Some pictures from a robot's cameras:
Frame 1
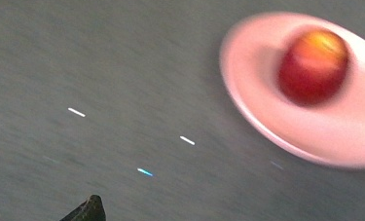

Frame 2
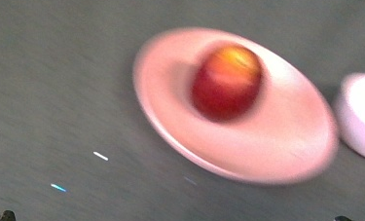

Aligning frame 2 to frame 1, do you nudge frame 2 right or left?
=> right
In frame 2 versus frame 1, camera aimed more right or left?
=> right
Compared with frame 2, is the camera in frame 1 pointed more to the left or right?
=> left
